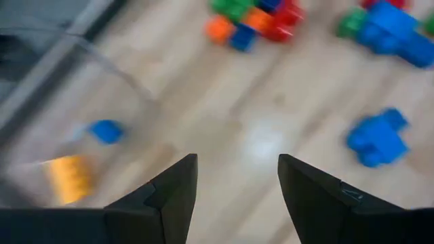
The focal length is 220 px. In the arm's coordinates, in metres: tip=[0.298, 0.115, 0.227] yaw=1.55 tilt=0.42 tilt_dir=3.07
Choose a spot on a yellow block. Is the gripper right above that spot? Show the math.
Yellow block: pixel (69, 177)
Going straight down, the gripper lands at: (222, 147)
Error right in the image: about -0.217 m
Error up in the image: about -0.042 m
Image right, in the arm's axes = (cos(yaw), sin(yaw)) = (cos(1.55), sin(1.55)) = (0.021, 1.000)
Image up, in the arm's axes = (-sin(yaw), cos(yaw)) = (-1.000, 0.021)
Move = error right * image right + error up * image up = -0.217 * (0.021, 1.000) + (-0.042) * (-1.000, 0.021) = (0.037, -0.218) m
New position = tip + move = (0.298, 0.115) + (0.037, -0.218) = (0.335, -0.103) m
Length of the move = sqrt(0.037^2 + (-0.218)^2) = 0.221 m
Lined up (within 0.02 m)? 0.221 >= 0.02, so no
